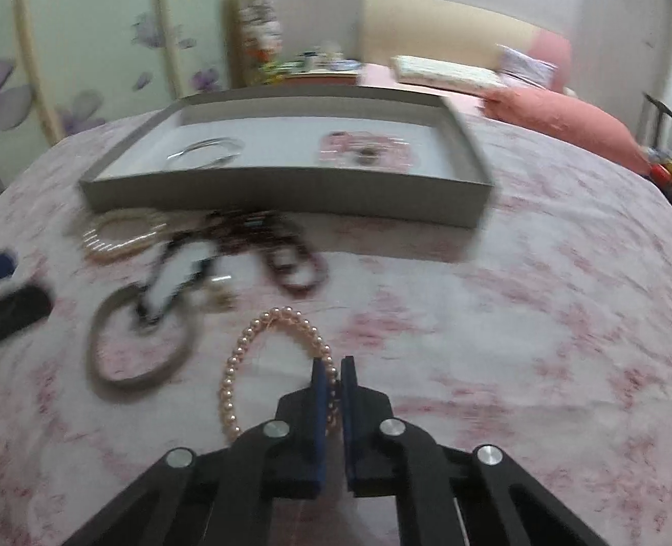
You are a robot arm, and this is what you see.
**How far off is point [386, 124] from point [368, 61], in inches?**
76.6 in

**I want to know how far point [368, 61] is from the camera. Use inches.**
69.8 in

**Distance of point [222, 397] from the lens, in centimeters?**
12.0 cm

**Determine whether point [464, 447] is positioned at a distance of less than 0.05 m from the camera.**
no

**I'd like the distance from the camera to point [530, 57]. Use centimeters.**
146.2 cm

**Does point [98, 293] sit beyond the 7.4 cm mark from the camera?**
yes

